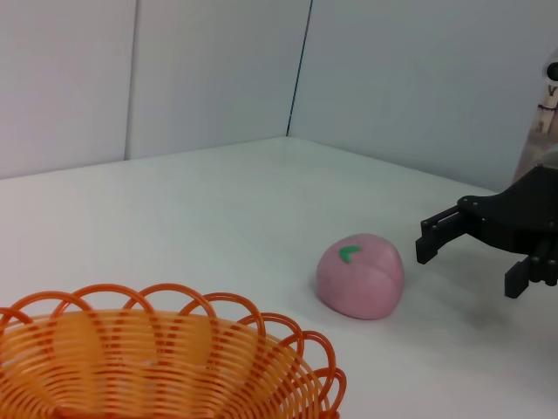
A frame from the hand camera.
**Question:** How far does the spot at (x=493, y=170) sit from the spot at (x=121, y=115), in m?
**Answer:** 0.538 m

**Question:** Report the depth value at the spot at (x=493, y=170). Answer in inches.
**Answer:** 31.4 in

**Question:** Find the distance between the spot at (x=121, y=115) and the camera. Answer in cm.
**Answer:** 59.2 cm

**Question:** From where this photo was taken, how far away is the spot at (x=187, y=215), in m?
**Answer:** 0.494 m

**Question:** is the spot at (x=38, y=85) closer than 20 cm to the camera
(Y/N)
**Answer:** N

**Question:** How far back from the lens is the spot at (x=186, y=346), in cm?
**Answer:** 27.1 cm

